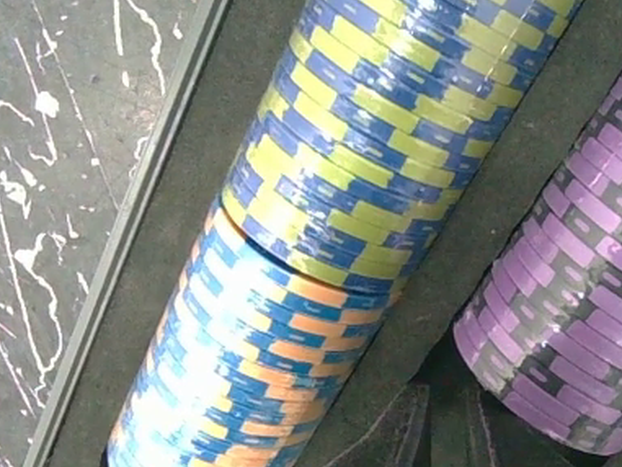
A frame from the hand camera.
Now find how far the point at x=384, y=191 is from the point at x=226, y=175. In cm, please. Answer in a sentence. Taking depth into account, the point at x=226, y=175 and the point at x=384, y=191 are 3.8cm apart.
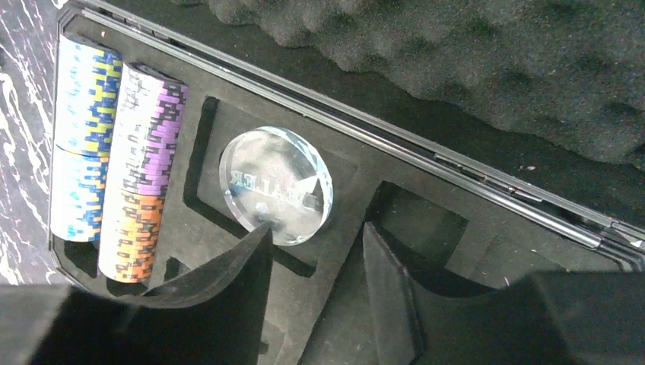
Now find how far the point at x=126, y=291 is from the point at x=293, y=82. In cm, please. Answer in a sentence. Taking depth into account, the point at x=293, y=82 and the point at x=126, y=291 are 21.8cm apart.
